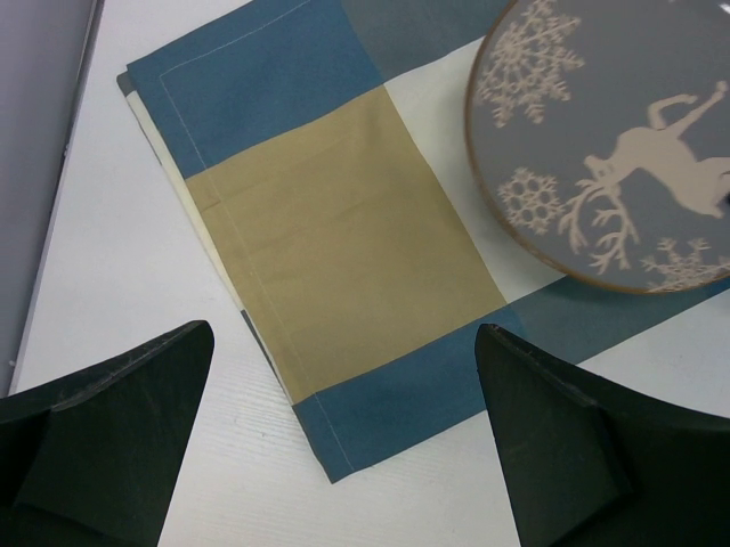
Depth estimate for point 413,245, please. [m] 0.340
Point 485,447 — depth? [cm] 34.0
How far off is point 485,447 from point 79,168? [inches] 15.3
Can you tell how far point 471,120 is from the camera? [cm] 27.8
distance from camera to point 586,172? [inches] 11.0
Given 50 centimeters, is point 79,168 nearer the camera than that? yes
